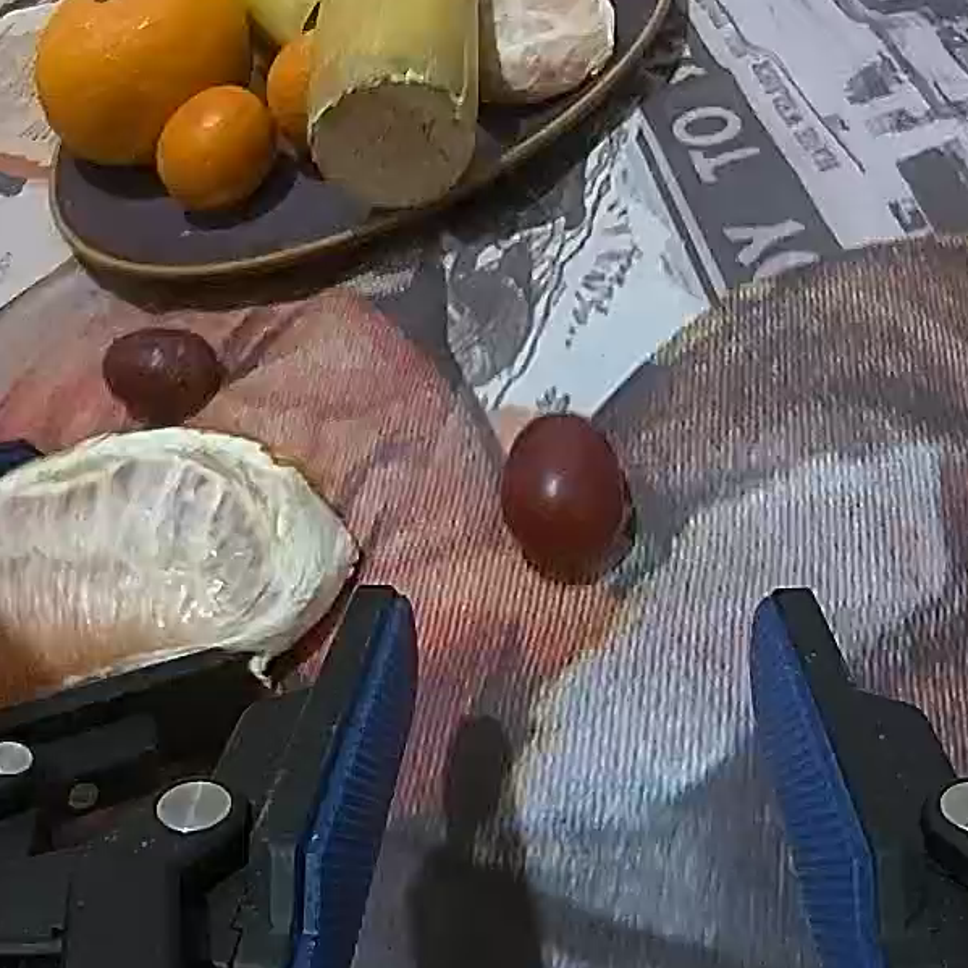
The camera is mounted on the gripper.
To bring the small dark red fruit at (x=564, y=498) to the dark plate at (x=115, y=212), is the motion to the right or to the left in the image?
left
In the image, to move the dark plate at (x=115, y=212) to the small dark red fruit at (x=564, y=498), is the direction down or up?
down
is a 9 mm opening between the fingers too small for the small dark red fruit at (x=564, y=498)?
yes
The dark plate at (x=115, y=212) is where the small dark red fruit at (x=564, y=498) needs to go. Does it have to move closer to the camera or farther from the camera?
farther
